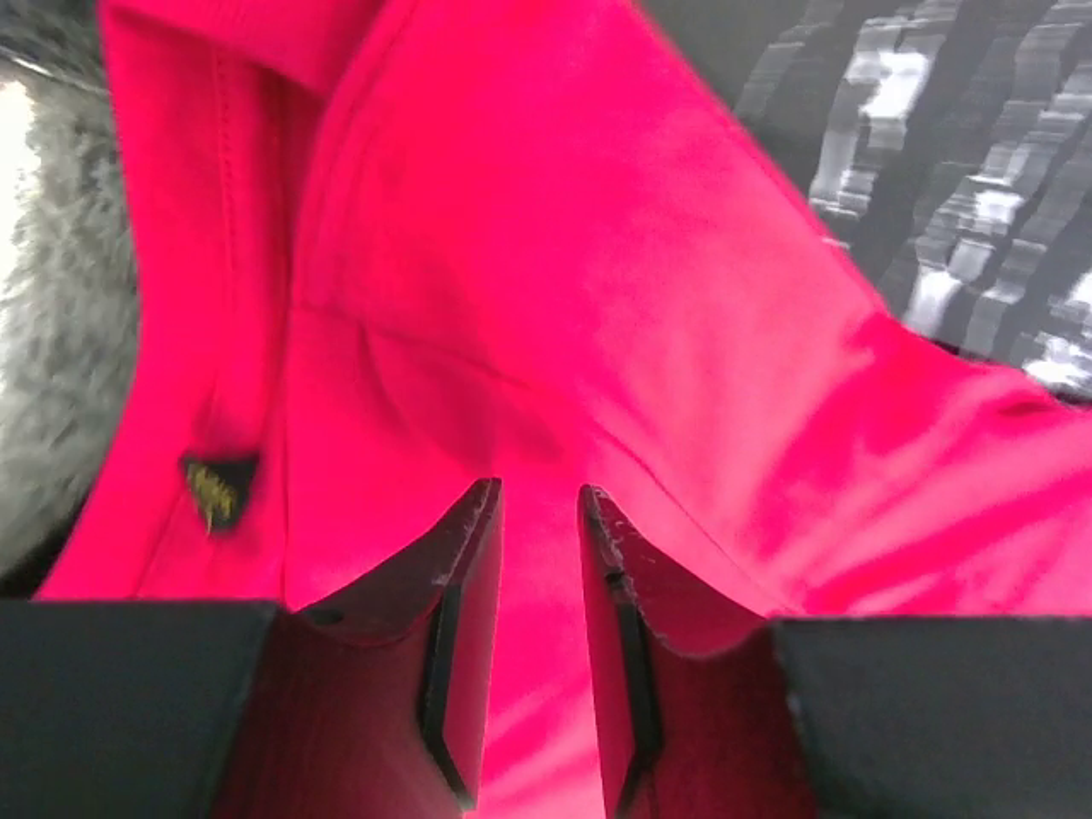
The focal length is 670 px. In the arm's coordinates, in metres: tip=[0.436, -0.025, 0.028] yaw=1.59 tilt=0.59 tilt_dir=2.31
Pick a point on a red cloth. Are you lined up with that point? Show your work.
Red cloth: pixel (456, 243)
Where the gripper would land: (521, 480)
Gap right in the picture ≈ -0.008 m
Gap up in the picture ≈ 0.053 m
Picture right, in the arm's axes = (cos(yaw), sin(yaw)) = (cos(1.59), sin(1.59)) = (-0.019, 1.000)
Picture up, in the arm's axes = (-sin(yaw), cos(yaw)) = (-1.000, -0.019)
Move = gap right × picture right + gap up × picture up = -0.008 × (-0.019, 1.000) + 0.053 × (-1.000, -0.019) = (-0.053, -0.009) m
Target = tip + move = (0.436, -0.025) + (-0.053, -0.009) = (0.383, -0.034) m
Distance to move = √((-0.053)² + (-0.009)²) = 0.054 m
Lined up (within 0.02 m)? 0.054 ≥ 0.02, so no
